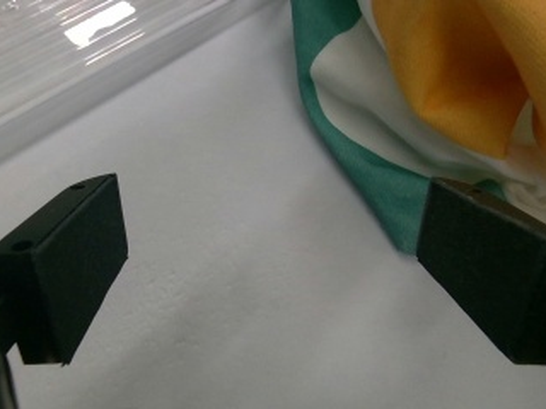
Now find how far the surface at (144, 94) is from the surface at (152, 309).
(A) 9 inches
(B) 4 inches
B
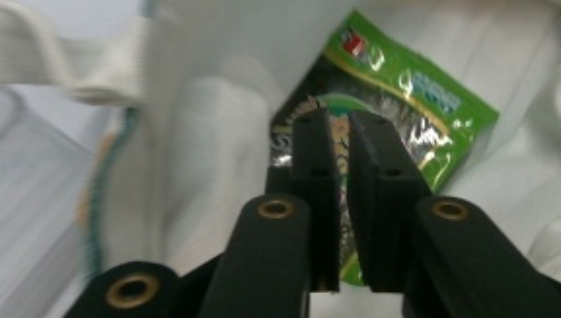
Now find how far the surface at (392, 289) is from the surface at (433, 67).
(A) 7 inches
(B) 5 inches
A
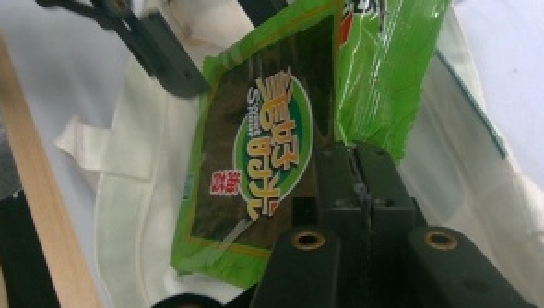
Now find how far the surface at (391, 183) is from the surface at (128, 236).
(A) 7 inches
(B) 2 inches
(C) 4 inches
A
